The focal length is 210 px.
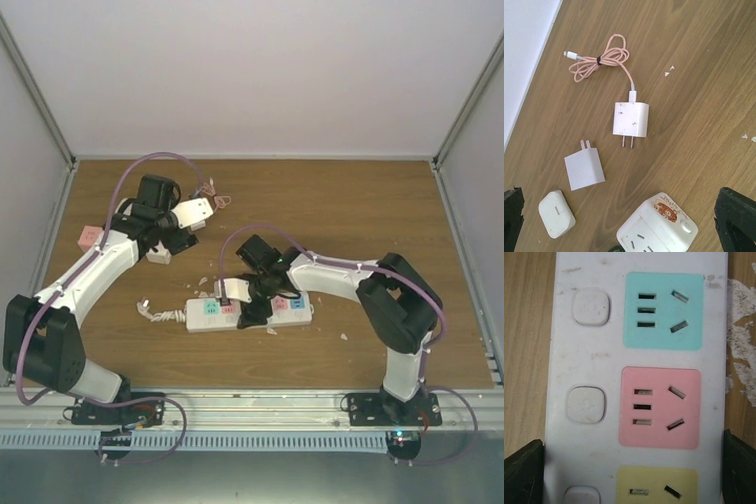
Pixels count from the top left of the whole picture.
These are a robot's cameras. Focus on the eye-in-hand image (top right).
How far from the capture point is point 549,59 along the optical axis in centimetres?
38.1

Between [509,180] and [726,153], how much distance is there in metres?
0.415

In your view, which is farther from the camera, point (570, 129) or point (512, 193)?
point (570, 129)

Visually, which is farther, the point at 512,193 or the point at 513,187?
the point at 513,187

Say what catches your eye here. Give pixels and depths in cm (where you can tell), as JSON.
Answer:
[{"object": "coiled pink cable", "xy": [601, 60]}, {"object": "white two-pin adapter", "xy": [584, 169], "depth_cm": 28.2}, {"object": "rounded white adapter", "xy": [556, 214], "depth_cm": 31.7}, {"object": "white charger", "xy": [631, 119], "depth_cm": 25.3}, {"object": "white cube socket", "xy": [659, 228], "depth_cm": 19.5}]

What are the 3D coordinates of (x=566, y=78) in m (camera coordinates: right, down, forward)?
(-0.111, -0.083, 0.354)

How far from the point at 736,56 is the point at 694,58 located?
43 mm

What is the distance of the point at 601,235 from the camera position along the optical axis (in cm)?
29.3

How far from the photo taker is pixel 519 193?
0.297ft

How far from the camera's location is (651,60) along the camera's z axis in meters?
0.276

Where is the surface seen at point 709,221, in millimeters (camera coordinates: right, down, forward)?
(86, 104, 227)

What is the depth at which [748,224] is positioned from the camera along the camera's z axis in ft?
0.256

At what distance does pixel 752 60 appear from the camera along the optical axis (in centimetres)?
22.0

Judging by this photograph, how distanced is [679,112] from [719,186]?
9.4 centimetres

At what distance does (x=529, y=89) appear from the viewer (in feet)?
1.321

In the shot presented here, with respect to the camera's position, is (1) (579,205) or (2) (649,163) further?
(1) (579,205)

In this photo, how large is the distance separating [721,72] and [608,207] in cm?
22.7

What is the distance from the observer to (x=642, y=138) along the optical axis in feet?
0.898
